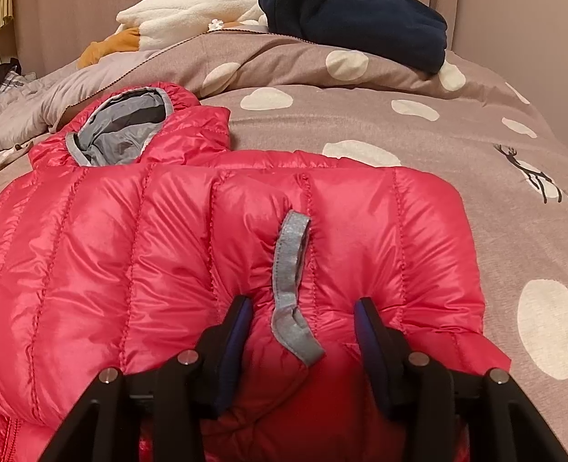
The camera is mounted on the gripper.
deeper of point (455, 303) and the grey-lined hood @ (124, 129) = The grey-lined hood @ (124, 129).
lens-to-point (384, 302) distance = 111 mm.
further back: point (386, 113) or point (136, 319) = Point (386, 113).
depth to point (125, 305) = 106 mm.
